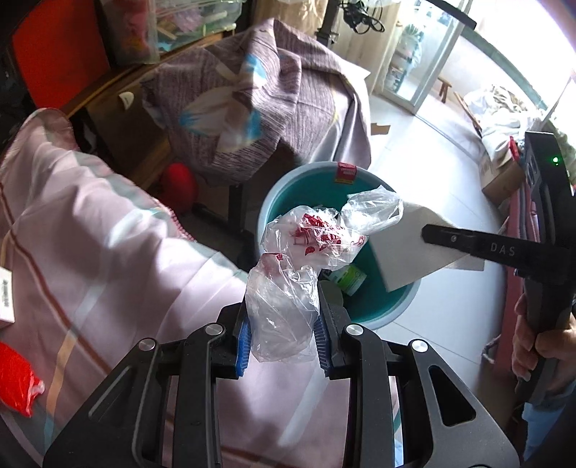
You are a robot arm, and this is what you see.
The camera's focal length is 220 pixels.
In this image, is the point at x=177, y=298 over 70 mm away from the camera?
Yep.
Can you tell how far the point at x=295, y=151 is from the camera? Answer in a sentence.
The point at x=295, y=151 lies at roughly 304 mm from the camera.
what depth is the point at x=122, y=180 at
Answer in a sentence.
The point at x=122, y=180 has a depth from the camera of 193 mm.
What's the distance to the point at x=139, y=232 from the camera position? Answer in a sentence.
From the viewpoint of this photo, the point at x=139, y=232 is 154 mm away.
